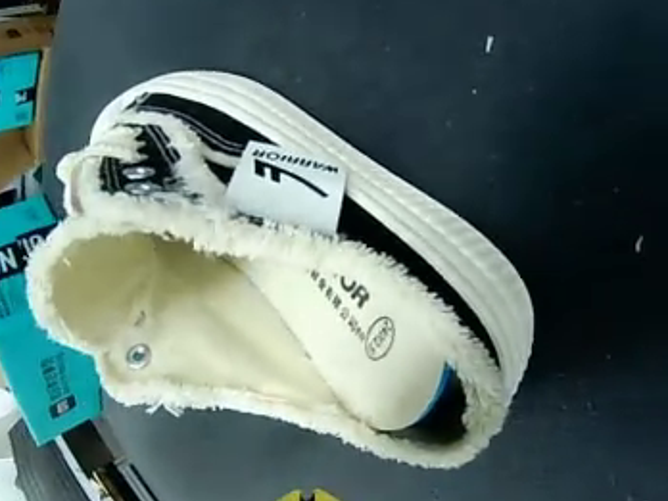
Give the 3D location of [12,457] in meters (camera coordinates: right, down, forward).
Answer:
(-2.557, 1.489, 2.115)

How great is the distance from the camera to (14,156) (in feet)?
4.007

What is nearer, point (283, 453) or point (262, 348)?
point (262, 348)

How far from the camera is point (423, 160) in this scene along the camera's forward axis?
0.148 meters

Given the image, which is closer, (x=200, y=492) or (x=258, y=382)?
(x=258, y=382)

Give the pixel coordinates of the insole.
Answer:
(361, 331)

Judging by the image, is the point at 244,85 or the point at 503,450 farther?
the point at 244,85

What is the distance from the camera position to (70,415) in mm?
523

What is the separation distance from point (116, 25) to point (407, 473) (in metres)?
0.382

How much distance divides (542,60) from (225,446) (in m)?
0.351

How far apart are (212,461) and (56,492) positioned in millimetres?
2907

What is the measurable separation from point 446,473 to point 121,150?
0.208m

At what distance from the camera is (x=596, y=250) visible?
4.53 inches

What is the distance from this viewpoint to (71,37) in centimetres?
32.1

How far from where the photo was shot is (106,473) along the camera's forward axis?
1.035 metres

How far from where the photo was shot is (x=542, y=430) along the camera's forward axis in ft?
0.452

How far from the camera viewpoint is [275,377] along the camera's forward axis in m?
0.146

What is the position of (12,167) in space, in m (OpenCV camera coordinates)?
(-1.217, -0.406, 1.190)
